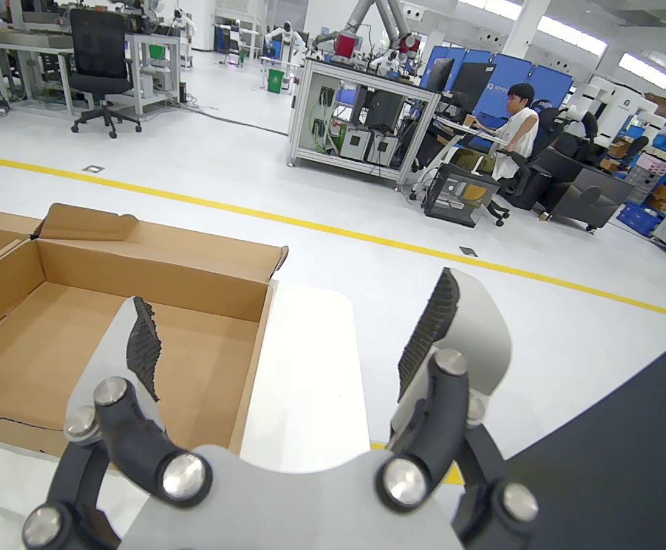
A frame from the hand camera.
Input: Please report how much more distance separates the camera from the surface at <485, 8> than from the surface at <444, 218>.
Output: approximately 2.21 m
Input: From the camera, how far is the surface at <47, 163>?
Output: approximately 1.95 m
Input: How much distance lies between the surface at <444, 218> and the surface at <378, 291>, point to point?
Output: approximately 1.60 m
